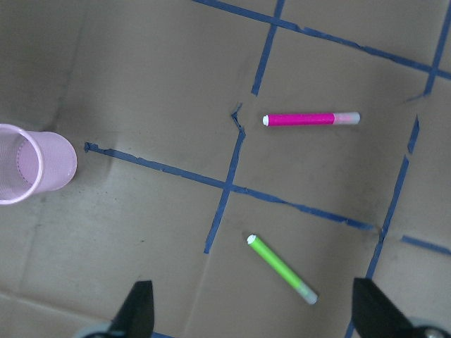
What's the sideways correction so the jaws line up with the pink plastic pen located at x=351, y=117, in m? Roughly 0.161 metres right for the pink plastic pen located at x=351, y=117.
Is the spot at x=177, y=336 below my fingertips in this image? Yes.
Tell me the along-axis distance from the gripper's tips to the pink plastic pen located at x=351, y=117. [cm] It's 30.7 centimetres.
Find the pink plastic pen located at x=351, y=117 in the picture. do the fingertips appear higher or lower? The fingertips are lower in the picture.
